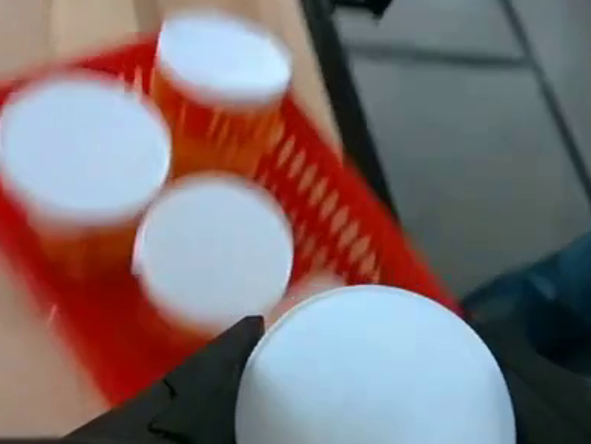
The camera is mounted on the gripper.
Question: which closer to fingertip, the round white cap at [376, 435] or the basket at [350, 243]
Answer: round white cap

